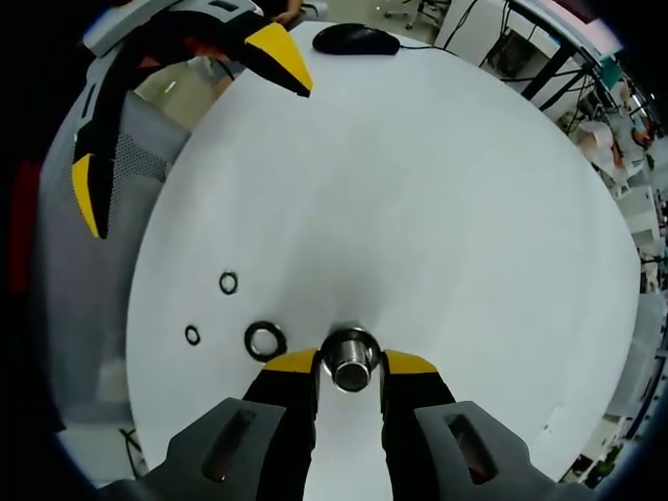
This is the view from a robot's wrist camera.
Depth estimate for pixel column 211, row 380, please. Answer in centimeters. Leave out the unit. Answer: 15.2
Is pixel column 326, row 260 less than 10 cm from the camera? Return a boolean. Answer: False
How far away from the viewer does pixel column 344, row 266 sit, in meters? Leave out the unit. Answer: 0.164
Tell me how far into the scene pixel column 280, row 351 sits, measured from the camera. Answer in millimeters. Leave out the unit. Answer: 155
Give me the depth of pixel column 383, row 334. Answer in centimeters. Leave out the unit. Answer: 15.9
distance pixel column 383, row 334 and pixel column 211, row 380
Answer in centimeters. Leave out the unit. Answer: 15.9
